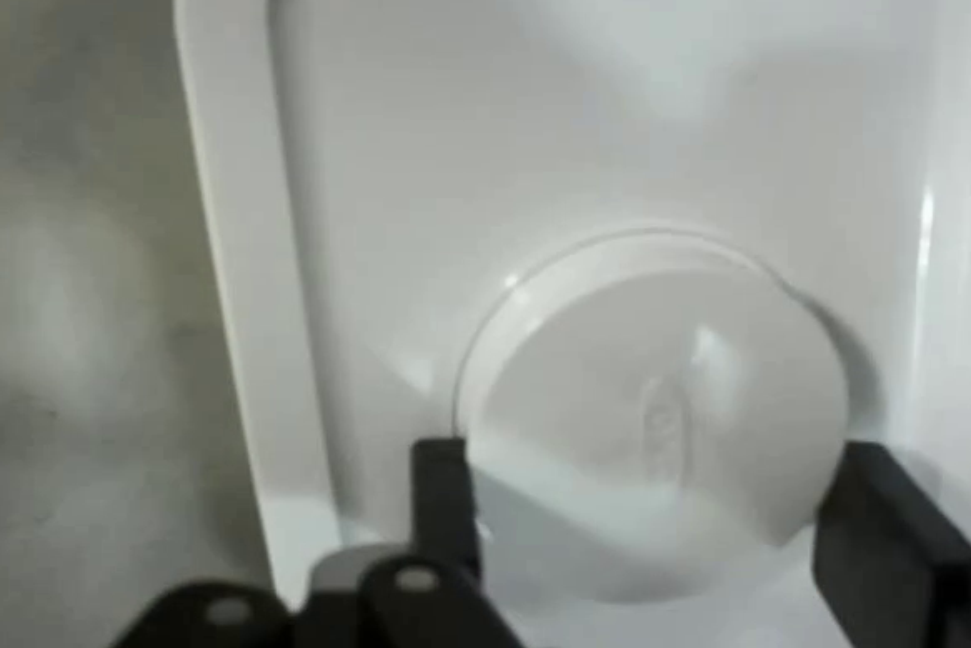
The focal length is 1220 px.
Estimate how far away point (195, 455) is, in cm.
22.5
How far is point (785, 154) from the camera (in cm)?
15.6
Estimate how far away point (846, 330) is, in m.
0.167
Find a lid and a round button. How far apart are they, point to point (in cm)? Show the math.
Lid: pixel (617, 24), depth ≈ 14.8 cm
Round button: pixel (655, 393), depth ≈ 15.7 cm
Gap in the image plane ≈ 4.5 cm
Depth gap = 15.7 − 14.8 = 0.9 cm
Distance = √(gap in the image plane² + depth gap²) = √(4.5² + 0.9²) = 4.6 cm
